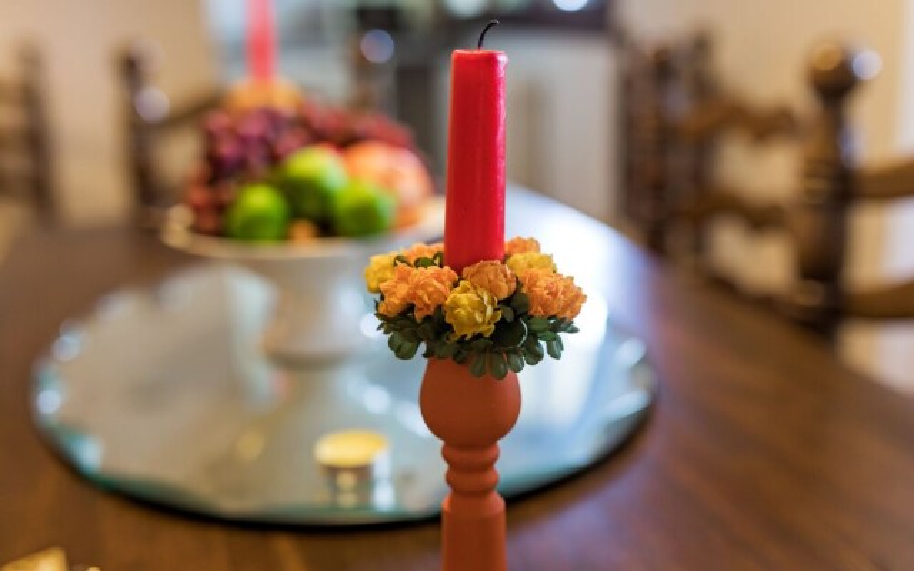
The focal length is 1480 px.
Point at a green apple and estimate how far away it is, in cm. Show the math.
Location: (313, 180)
Edges: (306, 217), (319, 146)
Span in the image = √((319 − 306)² + (217 − 146)²) = 72 px
Real span ≈ 6.6 cm
Distance from the camera = focal length × real span ÷ span in the image = 1480 × 6.6 ÷ 72 = 135.7 cm
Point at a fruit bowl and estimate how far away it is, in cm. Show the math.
Location: (309, 280)
Edges: (163, 240), (440, 234)
Span in the image = √((440 − 163)² + (240 − 234)²) = 277 px
Real span ≈ 26.4 cm
Distance from the camera = focal length × real span ÷ span in the image = 1480 × 26.4 ÷ 277 = 141.1 cm
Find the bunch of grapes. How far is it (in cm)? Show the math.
Location: (270, 147)
Edges: (187, 184), (384, 116)
Span in the image = √((384 − 187)² + (184 − 116)²) = 208 px
Real span ≈ 20.0 cm
Distance from the camera = focal length × real span ÷ span in the image = 1480 × 20.0 ÷ 208 = 142.3 cm
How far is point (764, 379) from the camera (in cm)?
136.2
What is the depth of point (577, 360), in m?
1.41
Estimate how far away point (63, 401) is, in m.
1.34
